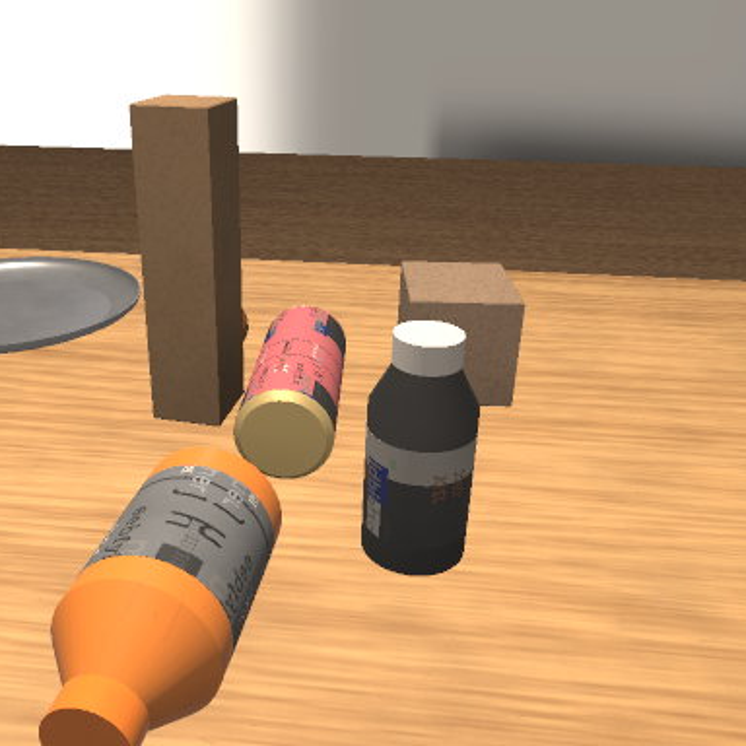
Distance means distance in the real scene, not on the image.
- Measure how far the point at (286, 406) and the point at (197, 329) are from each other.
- 8.4 centimeters
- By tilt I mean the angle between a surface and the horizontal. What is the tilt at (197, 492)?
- 10 degrees
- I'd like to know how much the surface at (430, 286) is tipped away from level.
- 0 degrees
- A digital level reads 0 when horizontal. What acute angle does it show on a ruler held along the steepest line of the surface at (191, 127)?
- 90 degrees
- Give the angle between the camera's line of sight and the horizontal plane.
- 25 degrees
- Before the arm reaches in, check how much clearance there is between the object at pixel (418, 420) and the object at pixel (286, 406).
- 3.9 centimeters
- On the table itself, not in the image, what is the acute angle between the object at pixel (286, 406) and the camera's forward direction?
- 0 degrees
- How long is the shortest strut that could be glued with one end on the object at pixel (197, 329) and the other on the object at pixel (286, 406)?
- 1.1 centimeters
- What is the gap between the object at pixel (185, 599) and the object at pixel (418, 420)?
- 4.1 centimeters
